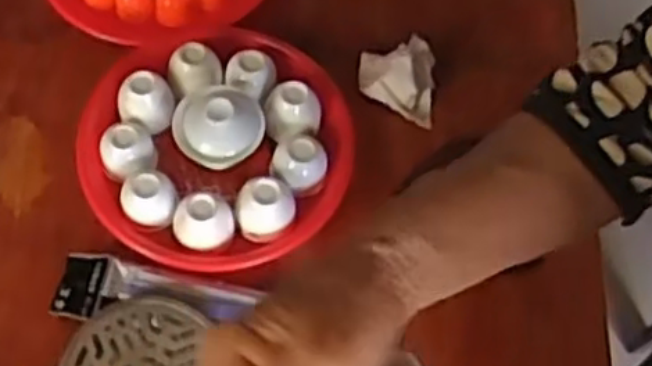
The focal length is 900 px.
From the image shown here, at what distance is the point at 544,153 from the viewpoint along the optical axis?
16.14 inches

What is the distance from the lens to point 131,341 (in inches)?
29.38

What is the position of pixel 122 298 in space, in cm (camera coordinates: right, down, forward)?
(-18.1, 10.4, 79.2)

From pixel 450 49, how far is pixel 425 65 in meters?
0.05

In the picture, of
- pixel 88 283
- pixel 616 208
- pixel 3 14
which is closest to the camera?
pixel 616 208

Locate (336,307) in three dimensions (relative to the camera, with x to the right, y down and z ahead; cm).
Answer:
(0.3, 4.6, 34.1)

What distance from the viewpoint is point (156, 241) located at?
80.2 cm

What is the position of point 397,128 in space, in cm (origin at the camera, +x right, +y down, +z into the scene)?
(6.8, -5.3, 88.4)

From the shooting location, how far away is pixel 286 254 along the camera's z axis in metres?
0.80

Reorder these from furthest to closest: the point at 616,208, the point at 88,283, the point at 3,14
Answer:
1. the point at 3,14
2. the point at 88,283
3. the point at 616,208

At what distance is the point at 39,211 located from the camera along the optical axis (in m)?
0.82

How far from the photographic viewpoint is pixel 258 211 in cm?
79.3

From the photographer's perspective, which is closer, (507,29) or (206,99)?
(206,99)

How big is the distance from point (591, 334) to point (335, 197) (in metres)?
0.24

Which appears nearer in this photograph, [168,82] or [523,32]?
[168,82]

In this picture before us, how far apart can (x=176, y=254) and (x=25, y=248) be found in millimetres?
142

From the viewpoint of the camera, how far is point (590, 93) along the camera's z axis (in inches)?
16.41

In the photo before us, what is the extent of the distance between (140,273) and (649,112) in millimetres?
500

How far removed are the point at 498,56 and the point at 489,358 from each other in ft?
1.03

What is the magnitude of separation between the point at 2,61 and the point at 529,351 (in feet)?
1.89

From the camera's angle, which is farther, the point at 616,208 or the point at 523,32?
the point at 523,32

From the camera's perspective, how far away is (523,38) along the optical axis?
95.2 centimetres

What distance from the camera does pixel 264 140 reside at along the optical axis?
832 mm
